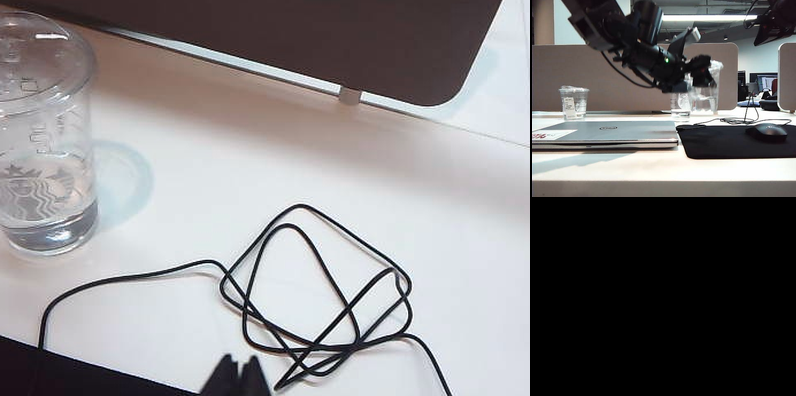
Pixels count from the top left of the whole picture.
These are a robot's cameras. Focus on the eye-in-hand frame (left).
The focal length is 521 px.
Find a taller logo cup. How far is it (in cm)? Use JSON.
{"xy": [27, 132], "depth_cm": 28.8}
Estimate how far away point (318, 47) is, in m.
0.499
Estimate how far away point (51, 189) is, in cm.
32.8
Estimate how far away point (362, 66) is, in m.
0.501
